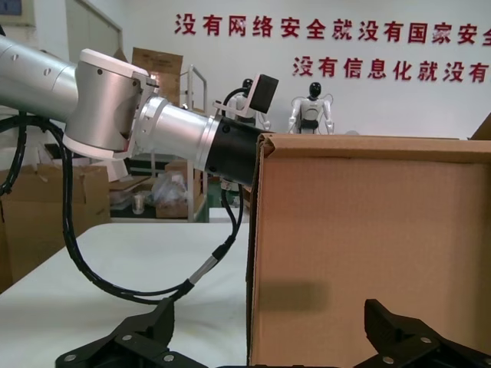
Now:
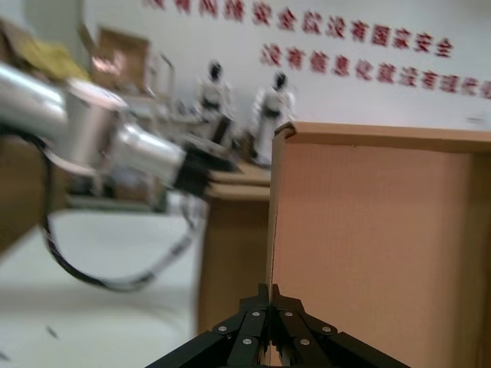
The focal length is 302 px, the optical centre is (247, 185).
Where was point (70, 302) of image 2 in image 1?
[96, 318]
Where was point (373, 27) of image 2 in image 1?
[408, 25]
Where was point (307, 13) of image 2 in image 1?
[336, 20]
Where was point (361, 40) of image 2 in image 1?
[397, 40]
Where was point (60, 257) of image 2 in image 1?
[81, 264]
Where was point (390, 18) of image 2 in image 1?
[426, 13]
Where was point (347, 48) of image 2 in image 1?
[382, 50]
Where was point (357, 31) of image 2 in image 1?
[392, 32]
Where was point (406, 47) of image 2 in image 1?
[448, 41]
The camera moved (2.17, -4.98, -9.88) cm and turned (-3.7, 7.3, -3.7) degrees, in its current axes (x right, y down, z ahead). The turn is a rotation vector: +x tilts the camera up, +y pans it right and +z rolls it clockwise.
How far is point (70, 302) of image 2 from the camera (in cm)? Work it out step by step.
Same point in image 1: (96, 318)
Lens distortion: small
Corrected for the turn = (96, 318) rotated by (3.7, -7.3, 3.7) degrees = (41, 293)
Parallax in x = 41 − 70 = -29 px
Pixels from centre = 41 − 247 = -206 px
Depth = (focal length × move right − pixels from centre × move ahead) / parallax = (302 × 2.17 − (-206) × (-9.88)) / (-29) = (655.34 − 2035.28) / (-29) = -1379.94 / (-29) = 47.6 cm
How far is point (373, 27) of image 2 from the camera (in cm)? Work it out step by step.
Same point in image 1: (408, 25)
Lens distortion: small
Corrected for the turn = (408, 25) rotated by (3.7, -7.3, 3.7) degrees = (376, 19)
Parallax in y = 19 − 27 = -8 px, too small to triangulate
Depth ≈ 427.8 cm
